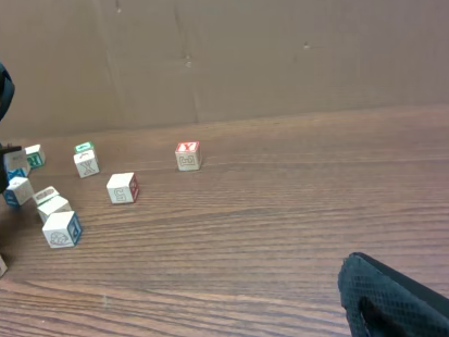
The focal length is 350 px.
Width across the stray cube near <62, 229>, please. In meters, please. Just the number. -> 0.042
Along the viewing direction, how far away is the green-faced cube near <34, 151>? In meters, please. Just the number. -> 0.610
